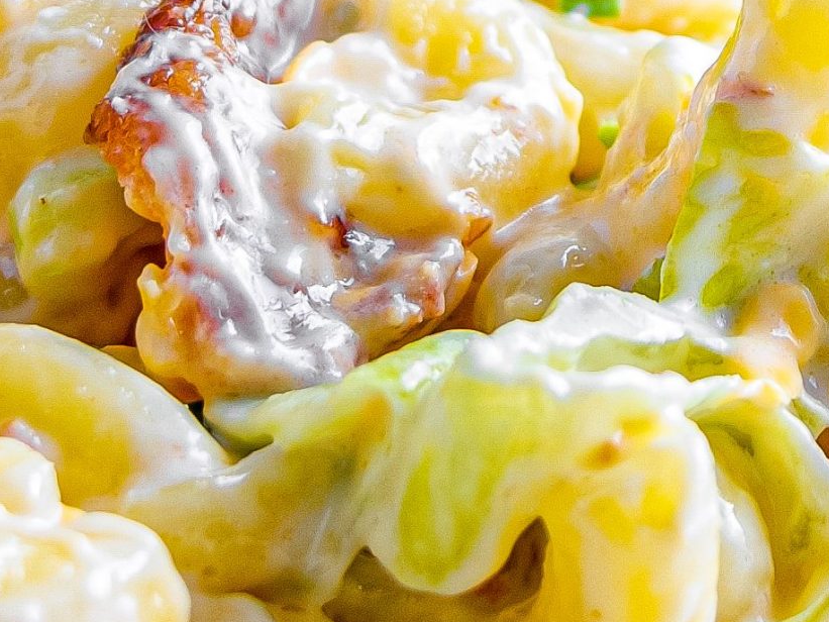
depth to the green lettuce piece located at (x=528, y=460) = 31.0 cm.
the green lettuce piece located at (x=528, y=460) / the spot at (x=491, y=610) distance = 1.4 cm.
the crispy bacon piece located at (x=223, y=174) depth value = 32.9 cm.
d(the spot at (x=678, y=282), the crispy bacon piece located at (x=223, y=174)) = 3.0 cm.
